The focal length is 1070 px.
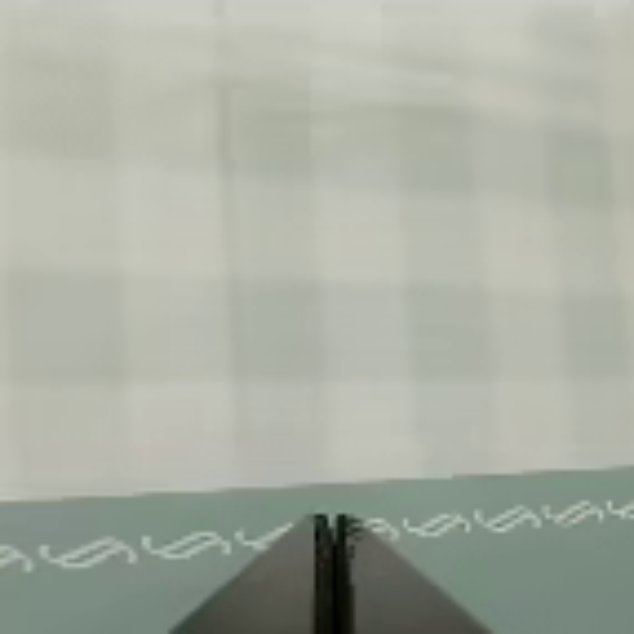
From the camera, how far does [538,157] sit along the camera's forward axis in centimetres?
46.9

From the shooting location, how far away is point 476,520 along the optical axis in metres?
0.415

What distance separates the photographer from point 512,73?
47.3cm

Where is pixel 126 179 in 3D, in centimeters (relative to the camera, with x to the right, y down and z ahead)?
(-6.7, -4.9, 38.3)

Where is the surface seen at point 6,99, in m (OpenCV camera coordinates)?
(-0.105, -0.074, 0.371)

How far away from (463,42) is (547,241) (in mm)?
93

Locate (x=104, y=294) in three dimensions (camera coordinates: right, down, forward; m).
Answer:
(-0.073, -0.007, 0.370)

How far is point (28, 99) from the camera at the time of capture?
14.73 inches

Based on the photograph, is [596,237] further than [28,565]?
Yes

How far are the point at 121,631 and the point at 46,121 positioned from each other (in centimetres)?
17.6

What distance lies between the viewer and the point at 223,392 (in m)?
0.381

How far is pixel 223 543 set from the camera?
369 mm

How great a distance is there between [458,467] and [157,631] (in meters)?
0.135

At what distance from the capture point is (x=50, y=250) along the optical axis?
36.6 centimetres

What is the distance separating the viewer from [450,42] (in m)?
0.461

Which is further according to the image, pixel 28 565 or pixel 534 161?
pixel 534 161

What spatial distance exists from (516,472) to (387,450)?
0.060 m

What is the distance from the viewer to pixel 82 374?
1.183 feet

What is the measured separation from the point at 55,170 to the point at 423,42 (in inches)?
6.70

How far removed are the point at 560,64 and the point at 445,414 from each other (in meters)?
0.177
